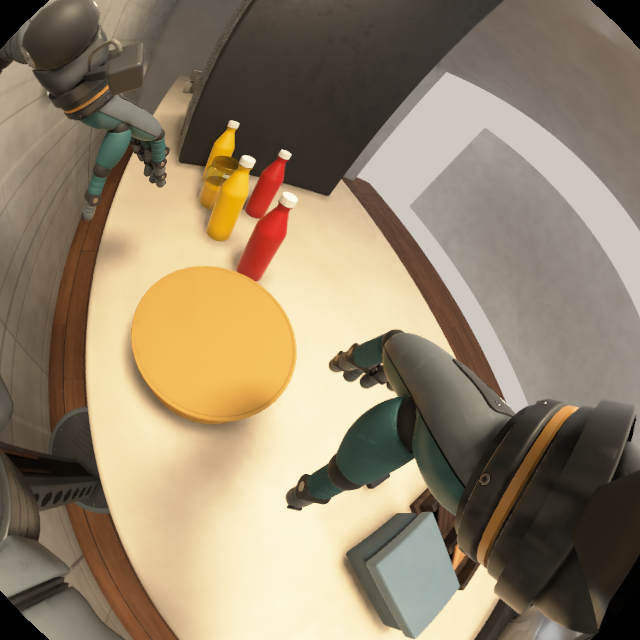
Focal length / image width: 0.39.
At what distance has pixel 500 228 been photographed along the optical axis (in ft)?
14.547

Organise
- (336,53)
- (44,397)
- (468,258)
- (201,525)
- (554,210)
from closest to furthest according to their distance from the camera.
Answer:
1. (201,525)
2. (336,53)
3. (44,397)
4. (554,210)
5. (468,258)

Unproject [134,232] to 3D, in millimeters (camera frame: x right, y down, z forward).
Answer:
(-425, -201, 445)

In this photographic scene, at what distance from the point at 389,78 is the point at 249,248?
0.827 metres

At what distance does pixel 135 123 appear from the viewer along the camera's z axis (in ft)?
0.472

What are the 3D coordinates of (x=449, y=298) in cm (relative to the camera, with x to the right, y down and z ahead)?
(222.9, -37.0, 394.8)

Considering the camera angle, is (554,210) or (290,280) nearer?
(290,280)

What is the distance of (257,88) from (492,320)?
19.601ft

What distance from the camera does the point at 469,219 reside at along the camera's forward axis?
5.010 meters

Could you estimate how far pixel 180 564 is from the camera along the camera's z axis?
198mm

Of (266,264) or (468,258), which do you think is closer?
(266,264)

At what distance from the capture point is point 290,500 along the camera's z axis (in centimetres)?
13.1

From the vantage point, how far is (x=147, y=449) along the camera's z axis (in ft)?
0.909

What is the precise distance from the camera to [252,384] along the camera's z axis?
1.125 feet

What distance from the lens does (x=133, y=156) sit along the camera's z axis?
1.831ft

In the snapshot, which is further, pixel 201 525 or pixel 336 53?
pixel 336 53

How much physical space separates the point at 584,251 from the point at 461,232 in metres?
3.068

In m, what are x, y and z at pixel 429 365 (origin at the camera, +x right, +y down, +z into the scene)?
(0.045, 0.019, 0.096)

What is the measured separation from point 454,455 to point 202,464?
0.379 meters

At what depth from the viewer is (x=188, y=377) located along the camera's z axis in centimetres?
29.6

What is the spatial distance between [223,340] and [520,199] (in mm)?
6423

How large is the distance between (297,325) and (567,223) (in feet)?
20.087

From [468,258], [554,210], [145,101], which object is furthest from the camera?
[468,258]
